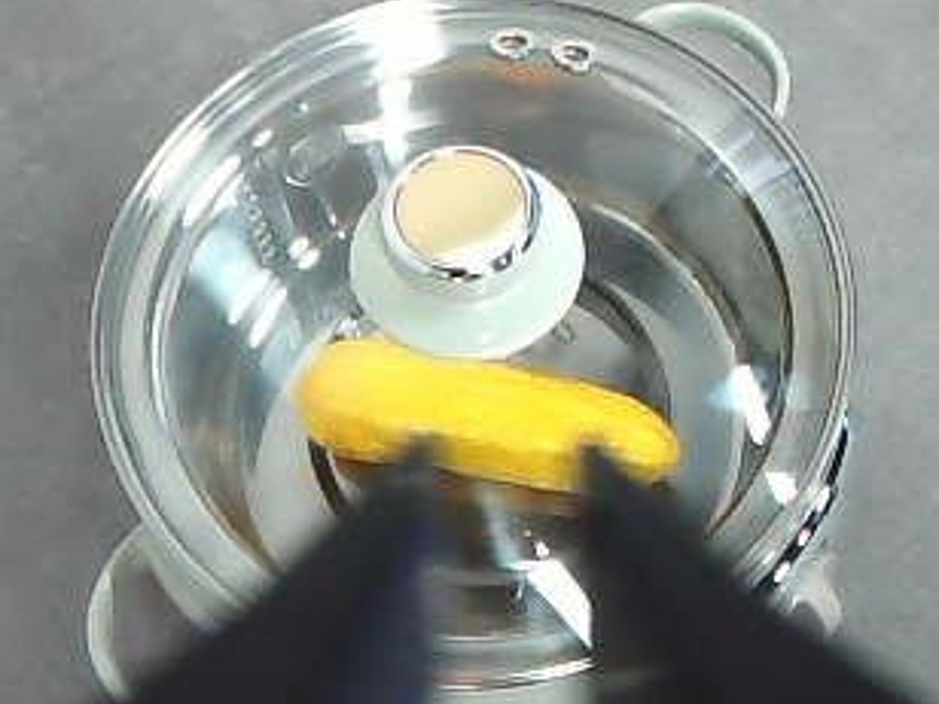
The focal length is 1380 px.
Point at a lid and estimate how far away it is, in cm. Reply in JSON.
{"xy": [660, 303], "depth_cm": 53.8}
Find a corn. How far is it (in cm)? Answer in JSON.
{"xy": [513, 425], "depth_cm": 38.9}
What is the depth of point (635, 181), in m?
0.51
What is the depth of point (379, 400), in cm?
39.8
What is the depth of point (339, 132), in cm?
49.9
